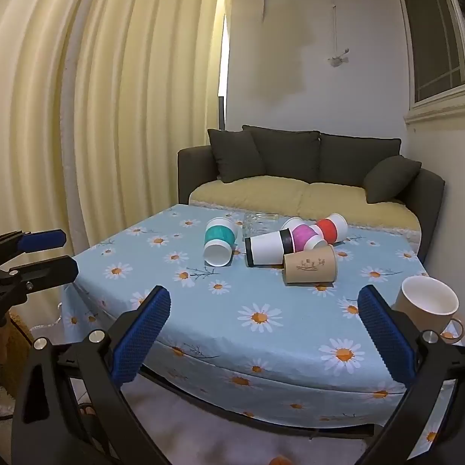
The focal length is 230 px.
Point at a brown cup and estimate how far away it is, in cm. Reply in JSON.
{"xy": [307, 266], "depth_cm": 38.6}
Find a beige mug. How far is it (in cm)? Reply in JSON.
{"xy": [430, 303], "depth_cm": 26.1}
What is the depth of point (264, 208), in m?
1.079
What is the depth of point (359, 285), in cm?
40.4
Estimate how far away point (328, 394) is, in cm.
24.8
